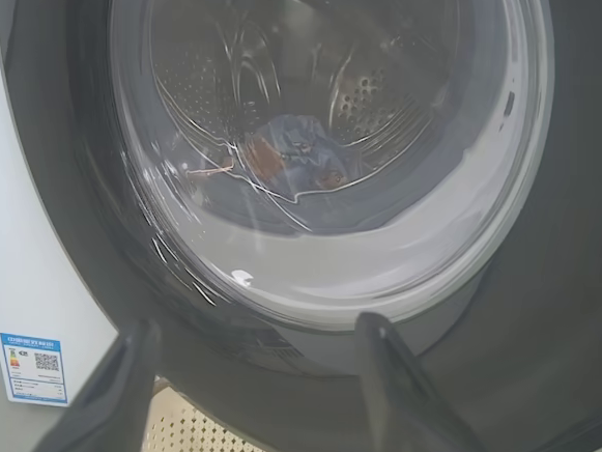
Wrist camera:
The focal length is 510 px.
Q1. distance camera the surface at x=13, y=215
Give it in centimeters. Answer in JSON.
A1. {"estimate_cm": 47.5}

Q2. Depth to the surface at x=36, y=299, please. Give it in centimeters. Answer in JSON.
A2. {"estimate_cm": 52.0}

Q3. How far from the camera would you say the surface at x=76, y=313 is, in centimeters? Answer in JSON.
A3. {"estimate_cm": 53.2}

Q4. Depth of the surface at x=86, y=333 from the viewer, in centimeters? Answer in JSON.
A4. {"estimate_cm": 54.5}

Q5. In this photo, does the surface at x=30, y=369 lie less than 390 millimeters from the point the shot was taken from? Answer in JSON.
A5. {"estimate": false}

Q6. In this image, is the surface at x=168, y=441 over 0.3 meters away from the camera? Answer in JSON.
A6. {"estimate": true}

